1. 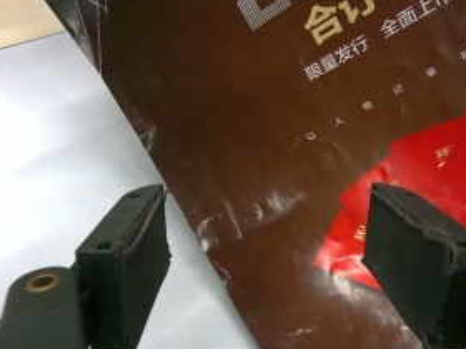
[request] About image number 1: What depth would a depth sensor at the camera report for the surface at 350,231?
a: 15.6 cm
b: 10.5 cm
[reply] a: 15.6 cm
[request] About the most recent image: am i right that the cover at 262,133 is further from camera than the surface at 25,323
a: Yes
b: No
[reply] a: Yes
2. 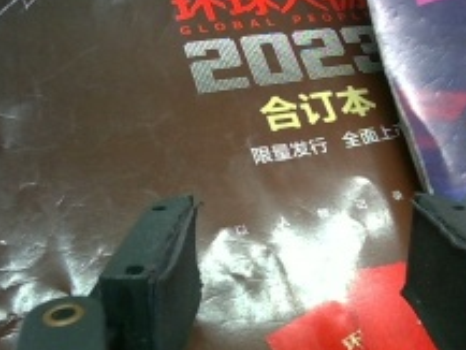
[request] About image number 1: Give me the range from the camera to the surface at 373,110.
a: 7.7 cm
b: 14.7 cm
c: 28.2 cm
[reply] b: 14.7 cm
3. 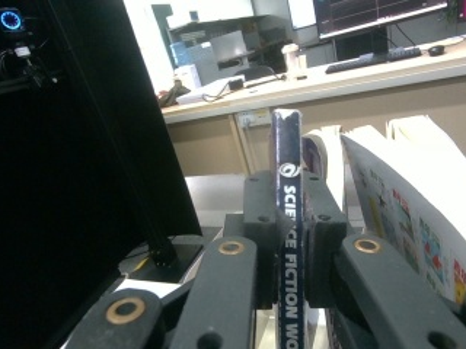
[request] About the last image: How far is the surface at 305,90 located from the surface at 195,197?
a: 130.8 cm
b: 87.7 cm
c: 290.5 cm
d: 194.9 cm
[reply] a: 130.8 cm
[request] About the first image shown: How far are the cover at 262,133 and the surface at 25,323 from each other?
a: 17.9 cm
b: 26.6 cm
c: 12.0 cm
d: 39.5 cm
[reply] c: 12.0 cm
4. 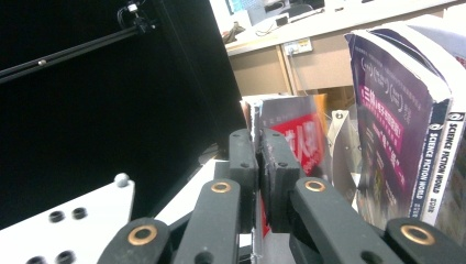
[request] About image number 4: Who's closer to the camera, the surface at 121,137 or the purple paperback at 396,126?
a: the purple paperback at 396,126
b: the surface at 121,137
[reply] a: the purple paperback at 396,126
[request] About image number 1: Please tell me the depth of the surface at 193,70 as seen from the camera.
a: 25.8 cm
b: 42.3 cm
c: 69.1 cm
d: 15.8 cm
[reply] d: 15.8 cm
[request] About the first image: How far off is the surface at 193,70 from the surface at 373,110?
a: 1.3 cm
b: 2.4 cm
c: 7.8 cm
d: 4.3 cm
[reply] c: 7.8 cm
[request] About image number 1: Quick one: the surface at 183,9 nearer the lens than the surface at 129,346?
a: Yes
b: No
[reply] b: No
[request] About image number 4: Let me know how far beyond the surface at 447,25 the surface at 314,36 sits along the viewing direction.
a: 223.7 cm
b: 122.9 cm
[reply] b: 122.9 cm
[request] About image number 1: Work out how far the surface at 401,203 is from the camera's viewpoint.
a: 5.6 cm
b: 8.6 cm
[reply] b: 8.6 cm
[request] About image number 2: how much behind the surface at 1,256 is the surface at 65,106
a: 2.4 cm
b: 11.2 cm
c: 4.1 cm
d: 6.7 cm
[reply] a: 2.4 cm
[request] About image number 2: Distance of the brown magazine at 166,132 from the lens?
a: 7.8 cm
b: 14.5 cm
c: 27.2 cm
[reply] b: 14.5 cm
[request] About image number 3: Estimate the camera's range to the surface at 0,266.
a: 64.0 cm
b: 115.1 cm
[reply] b: 115.1 cm
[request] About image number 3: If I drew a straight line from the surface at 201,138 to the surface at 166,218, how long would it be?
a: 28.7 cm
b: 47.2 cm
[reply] b: 47.2 cm
